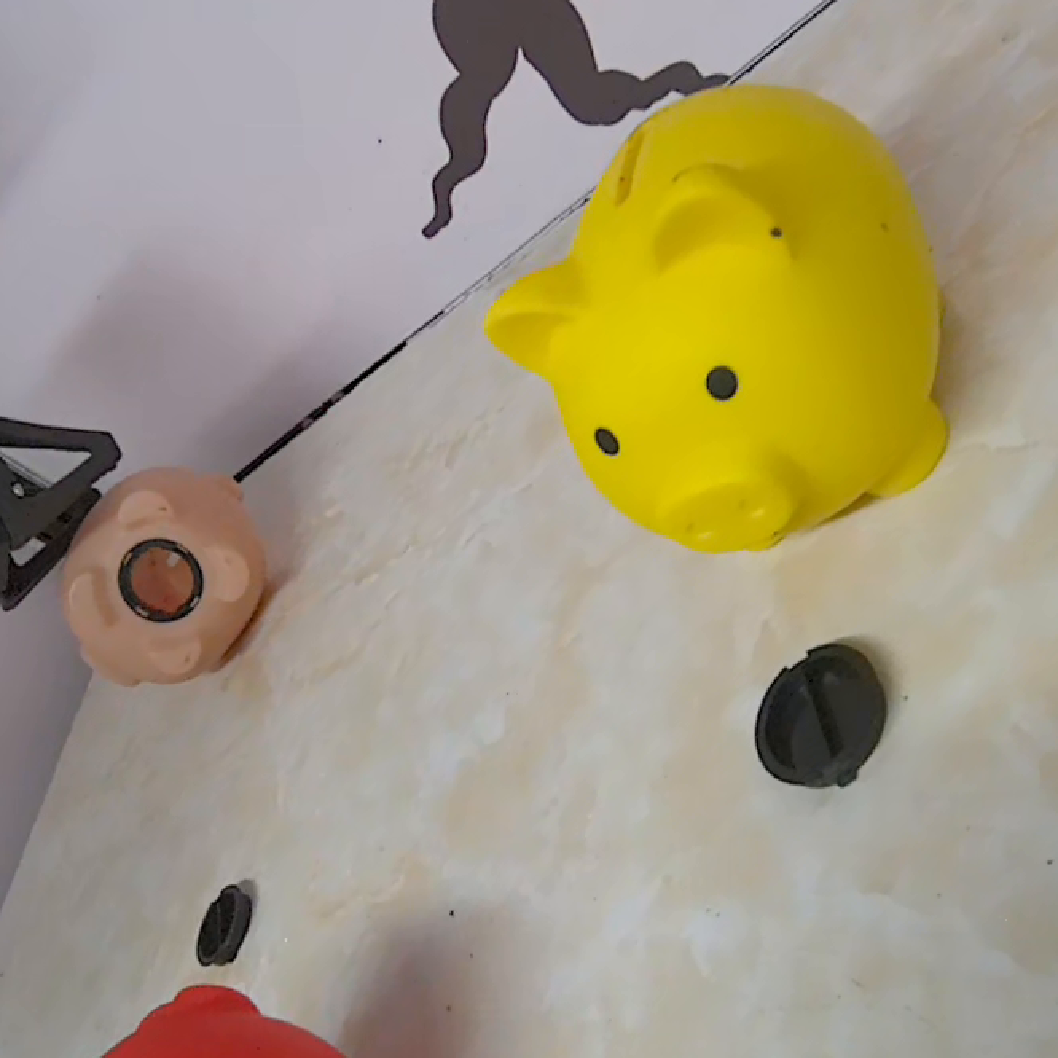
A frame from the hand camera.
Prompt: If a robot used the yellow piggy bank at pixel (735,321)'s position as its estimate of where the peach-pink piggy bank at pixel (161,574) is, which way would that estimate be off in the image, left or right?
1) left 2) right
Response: 2

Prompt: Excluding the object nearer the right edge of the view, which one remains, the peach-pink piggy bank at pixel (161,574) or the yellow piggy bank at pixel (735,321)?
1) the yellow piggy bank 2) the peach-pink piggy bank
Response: 2

